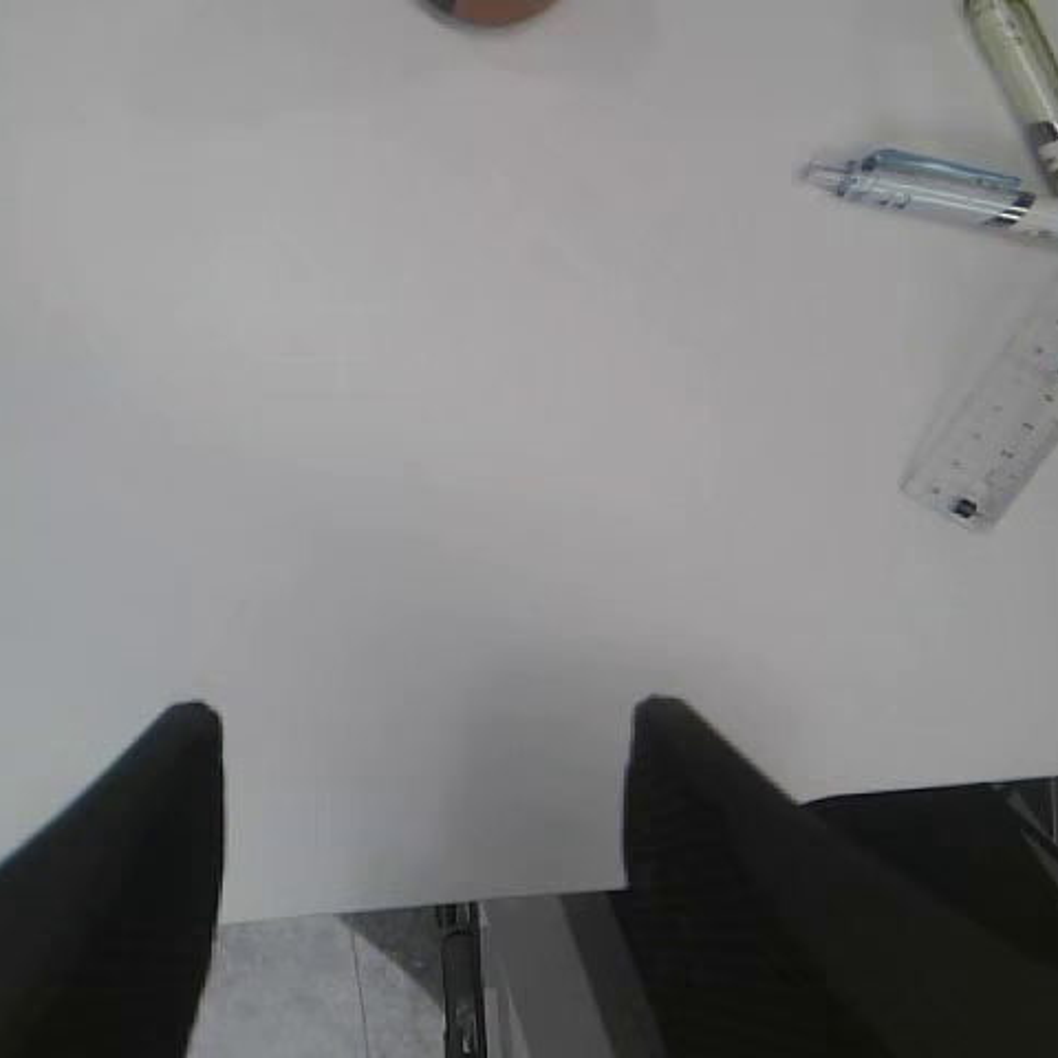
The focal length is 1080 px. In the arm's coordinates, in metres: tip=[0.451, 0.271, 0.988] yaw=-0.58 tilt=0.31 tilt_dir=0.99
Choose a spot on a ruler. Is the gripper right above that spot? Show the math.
Ruler: pixel (1048, 375)
Spot straight below the gripper: (417, 551)
Offset right in the image ≈ 0.192 m
Offset up in the image ≈ 0.055 m
Image right, in the arm's axes = (cos(yaw), sin(yaw)) = (cos(-0.58), sin(-0.58)) = (0.836, -0.548)
Image up, in the arm's axes = (-sin(yaw), cos(yaw)) = (0.548, 0.836)
Move = offset right × image right + offset up × image up = 0.192 × (0.836, -0.548) + 0.055 × (0.548, 0.836) = (0.191, -0.059) m
Goal = tip + move = (0.451, 0.271) + (0.191, -0.059) = (0.642, 0.212) m
Length of the move = √(0.191² + (-0.059)²) = 0.200 m
Lined up (within 0.02 m)? 0.200 ≥ 0.02, so no
